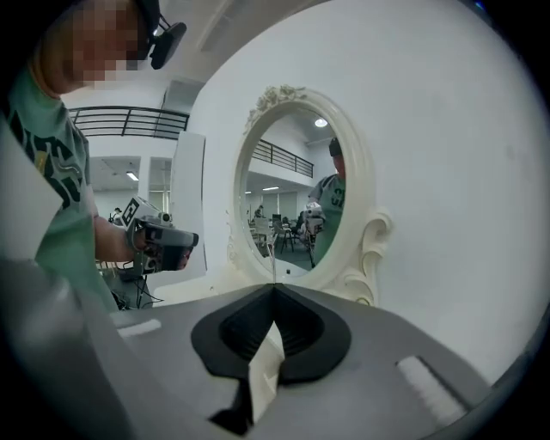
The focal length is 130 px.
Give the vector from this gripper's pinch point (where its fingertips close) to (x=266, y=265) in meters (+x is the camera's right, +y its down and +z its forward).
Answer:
(-0.025, 0.119, 0.370)

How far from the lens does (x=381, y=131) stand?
17.2 cm

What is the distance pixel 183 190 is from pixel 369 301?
1329 millimetres

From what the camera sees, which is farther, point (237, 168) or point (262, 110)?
point (237, 168)

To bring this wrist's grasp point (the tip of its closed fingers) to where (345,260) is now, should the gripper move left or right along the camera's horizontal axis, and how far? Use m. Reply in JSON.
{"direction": "right", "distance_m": 0.150}

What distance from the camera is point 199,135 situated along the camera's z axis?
1014mm

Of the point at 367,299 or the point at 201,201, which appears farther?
the point at 201,201

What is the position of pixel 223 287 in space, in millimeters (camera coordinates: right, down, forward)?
(-228, 300, 516)

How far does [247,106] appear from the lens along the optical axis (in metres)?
0.465

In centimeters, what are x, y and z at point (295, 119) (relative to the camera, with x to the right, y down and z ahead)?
(6.2, -31.0, 34.3)

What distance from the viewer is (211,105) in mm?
948

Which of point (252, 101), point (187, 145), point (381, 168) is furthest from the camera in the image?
point (187, 145)

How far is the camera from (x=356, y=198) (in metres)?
0.219

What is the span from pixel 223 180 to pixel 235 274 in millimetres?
506

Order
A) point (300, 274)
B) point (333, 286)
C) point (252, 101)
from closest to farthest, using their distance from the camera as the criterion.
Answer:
point (333, 286), point (300, 274), point (252, 101)

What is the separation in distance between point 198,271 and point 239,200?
103.7 centimetres

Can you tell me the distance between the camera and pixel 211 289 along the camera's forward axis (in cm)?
55.5

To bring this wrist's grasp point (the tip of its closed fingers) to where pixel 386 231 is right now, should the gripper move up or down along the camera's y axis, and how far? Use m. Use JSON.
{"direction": "up", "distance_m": 0.032}

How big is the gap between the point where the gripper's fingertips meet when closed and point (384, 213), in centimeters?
22.1

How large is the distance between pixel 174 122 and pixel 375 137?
4266 millimetres

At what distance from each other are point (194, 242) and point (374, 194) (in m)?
0.327

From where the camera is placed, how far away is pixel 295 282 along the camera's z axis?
344 millimetres

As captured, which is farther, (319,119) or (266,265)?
(266,265)

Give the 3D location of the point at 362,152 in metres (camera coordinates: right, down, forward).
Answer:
(0.162, -0.126, 0.200)

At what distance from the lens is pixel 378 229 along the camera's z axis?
19.4cm

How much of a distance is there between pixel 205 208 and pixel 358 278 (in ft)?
3.684

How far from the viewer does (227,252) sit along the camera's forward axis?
0.642 metres
